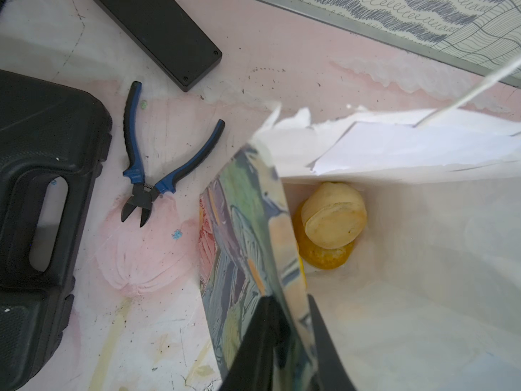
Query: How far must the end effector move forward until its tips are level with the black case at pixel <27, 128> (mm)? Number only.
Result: 129
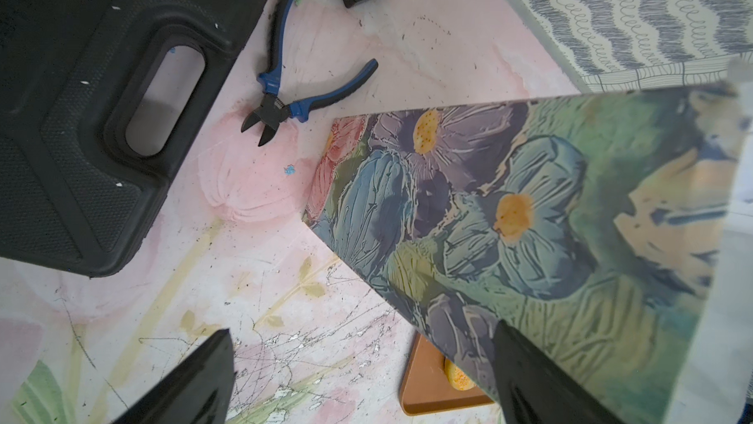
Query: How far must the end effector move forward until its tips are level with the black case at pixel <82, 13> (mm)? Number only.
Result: 114
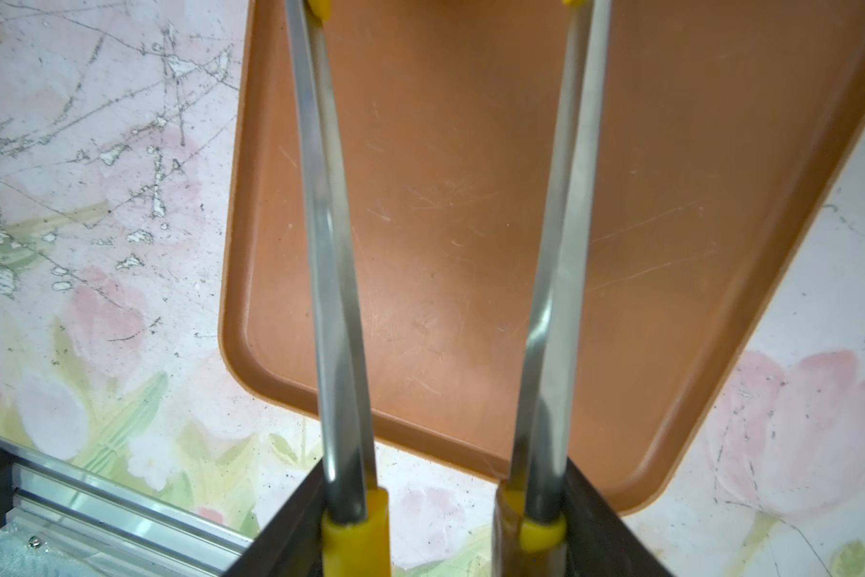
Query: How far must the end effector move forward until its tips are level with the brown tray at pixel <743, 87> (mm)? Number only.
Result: 103
